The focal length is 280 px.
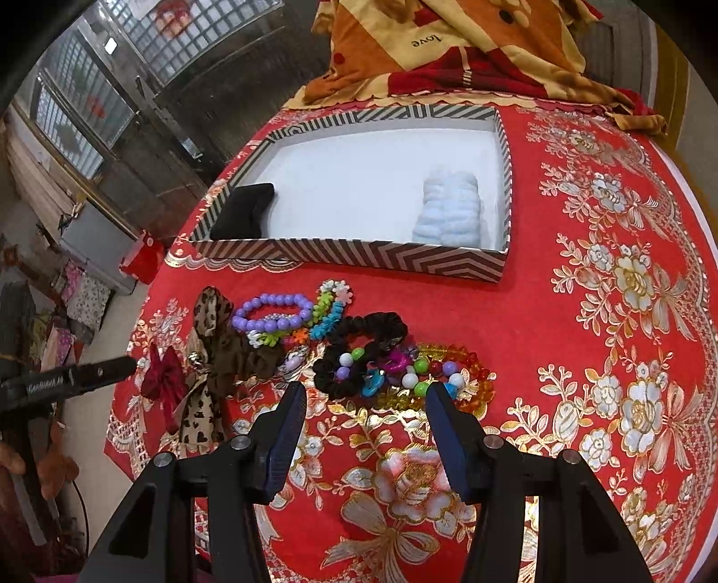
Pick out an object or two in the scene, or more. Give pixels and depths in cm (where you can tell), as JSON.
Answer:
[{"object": "bracelets", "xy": [273, 314]}, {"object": "striped box", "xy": [350, 258], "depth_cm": 21.0}, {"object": "pale blue roll", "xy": [448, 210], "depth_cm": 16.9}, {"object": "counter", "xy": [605, 314]}]

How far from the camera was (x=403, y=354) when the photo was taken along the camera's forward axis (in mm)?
163

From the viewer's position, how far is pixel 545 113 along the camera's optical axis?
9.95 inches

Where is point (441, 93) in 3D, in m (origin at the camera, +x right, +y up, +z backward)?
(0.130, 0.367, -0.325)

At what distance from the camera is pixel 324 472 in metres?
0.163

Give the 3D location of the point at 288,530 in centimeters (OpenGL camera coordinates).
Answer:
(-5.2, -15.1, -14.9)

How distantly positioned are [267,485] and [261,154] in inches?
16.52

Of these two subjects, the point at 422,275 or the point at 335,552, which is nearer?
the point at 335,552

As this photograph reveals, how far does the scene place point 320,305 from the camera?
8.07 inches

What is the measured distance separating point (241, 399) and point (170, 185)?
1532 mm

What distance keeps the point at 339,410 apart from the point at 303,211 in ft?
0.668

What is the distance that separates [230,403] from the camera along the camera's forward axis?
20.6 cm

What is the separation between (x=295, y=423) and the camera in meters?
0.097

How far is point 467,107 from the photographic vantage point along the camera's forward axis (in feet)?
0.768

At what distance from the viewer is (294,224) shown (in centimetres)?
26.8

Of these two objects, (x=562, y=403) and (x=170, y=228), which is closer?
(x=562, y=403)

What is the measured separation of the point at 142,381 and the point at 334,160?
36.7 centimetres

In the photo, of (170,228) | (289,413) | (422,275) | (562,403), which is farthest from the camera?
(170,228)
